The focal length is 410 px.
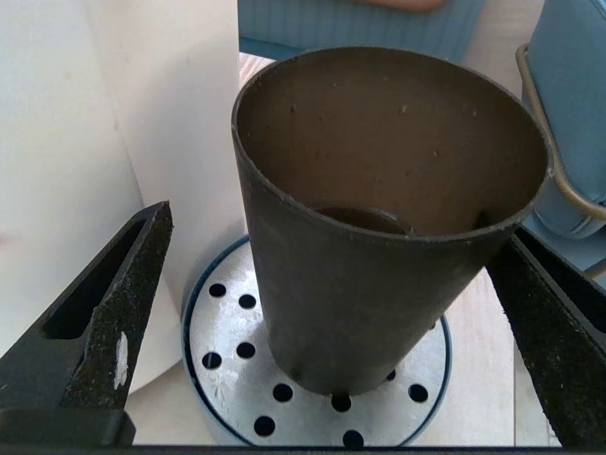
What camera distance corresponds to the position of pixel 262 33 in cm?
108.3

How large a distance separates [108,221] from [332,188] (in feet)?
0.259

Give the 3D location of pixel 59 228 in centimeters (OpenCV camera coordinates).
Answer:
(-6.6, 0.0, 10.8)

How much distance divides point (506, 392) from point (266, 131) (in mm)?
193

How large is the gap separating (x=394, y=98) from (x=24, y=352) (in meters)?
0.120

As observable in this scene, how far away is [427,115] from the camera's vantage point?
0.133 meters

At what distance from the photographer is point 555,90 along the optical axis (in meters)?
0.714

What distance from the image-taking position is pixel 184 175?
0.485 ft

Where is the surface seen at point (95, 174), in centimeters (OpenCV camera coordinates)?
(-5.4, -1.4, 10.6)

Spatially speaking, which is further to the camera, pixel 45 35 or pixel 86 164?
pixel 86 164

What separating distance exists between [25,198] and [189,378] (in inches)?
3.81

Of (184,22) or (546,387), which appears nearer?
(546,387)

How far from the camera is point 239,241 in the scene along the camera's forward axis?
0.211m

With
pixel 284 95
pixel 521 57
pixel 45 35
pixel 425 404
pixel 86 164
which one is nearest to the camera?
pixel 45 35

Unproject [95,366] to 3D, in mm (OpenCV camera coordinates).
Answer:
(-38, 26, 75)

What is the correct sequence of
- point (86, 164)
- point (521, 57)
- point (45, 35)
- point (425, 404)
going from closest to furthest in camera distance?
point (45, 35)
point (86, 164)
point (425, 404)
point (521, 57)

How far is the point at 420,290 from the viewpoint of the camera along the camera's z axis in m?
0.095

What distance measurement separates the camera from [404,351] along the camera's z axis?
142mm

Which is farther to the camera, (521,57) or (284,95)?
(521,57)

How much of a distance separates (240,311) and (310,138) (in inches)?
3.48

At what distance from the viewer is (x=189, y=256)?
176mm

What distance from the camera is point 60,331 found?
0.080 m

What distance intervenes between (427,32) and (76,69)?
3.490ft
